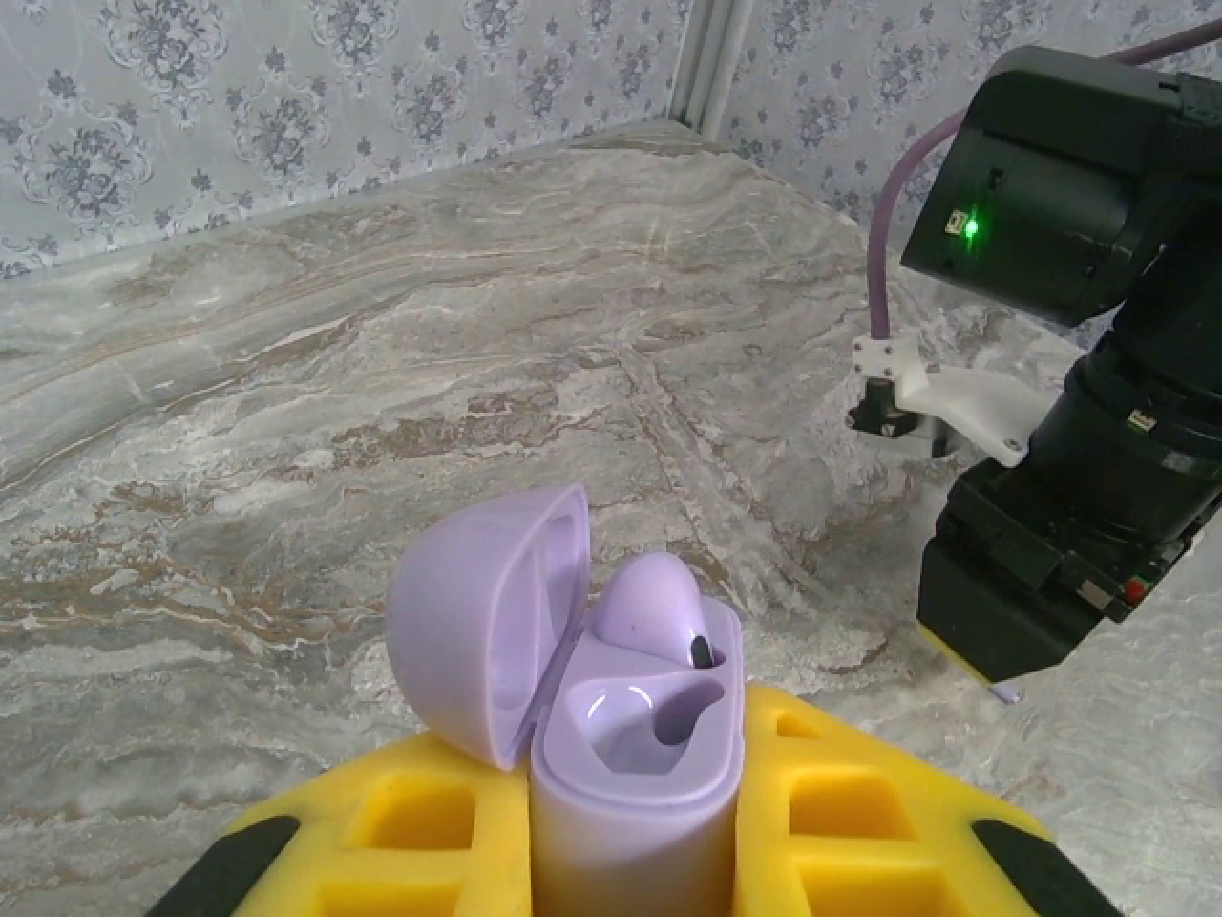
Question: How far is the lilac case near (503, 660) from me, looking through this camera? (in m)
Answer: 0.073 m

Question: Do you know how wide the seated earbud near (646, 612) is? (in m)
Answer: 0.012 m

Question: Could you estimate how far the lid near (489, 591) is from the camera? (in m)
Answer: 0.069 m

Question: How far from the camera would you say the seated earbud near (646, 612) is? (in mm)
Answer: 87 mm

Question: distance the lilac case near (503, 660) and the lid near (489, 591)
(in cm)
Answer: 0.8 cm

